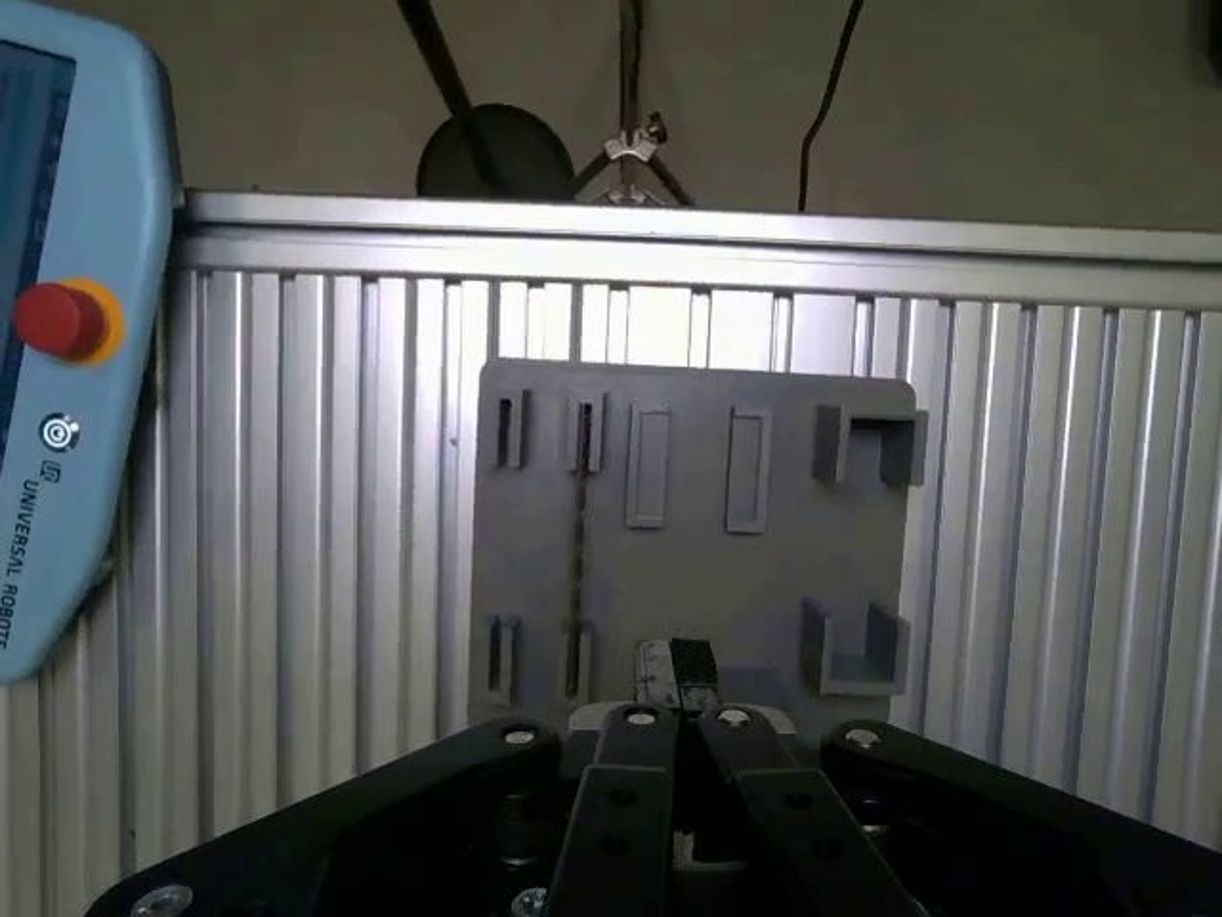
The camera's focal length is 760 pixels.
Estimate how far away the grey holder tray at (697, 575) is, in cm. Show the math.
Real size: about 20.6 cm
Opposite edges: (473, 536), (902, 563)
Apparent size = sqrt((902 - 473)^2 + (563 - 536)^2) = 430 px
Distance from the camera = focal length * real size / apparent size = 760 * 20.6 / 430 = 36.4 cm
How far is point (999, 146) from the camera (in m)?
1.13
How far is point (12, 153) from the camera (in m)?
0.32
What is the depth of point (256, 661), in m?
0.37
